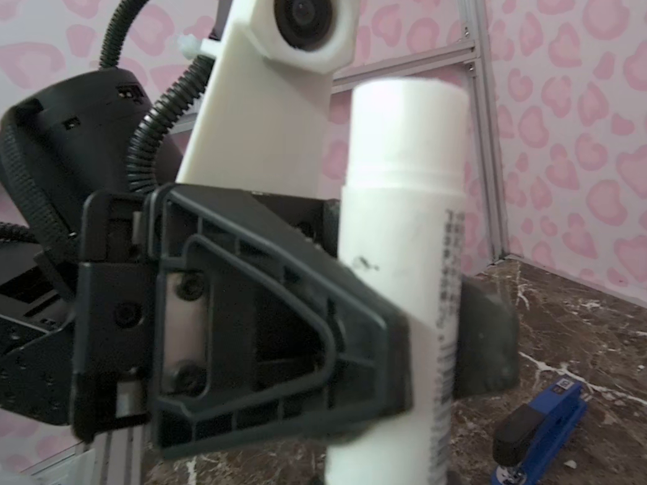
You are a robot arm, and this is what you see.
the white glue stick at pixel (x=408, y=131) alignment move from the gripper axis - 1 cm right, then 7 cm up.
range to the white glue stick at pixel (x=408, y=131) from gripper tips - 7 cm.
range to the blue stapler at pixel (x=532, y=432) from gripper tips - 37 cm.
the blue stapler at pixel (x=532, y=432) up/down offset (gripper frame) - 26 cm down.
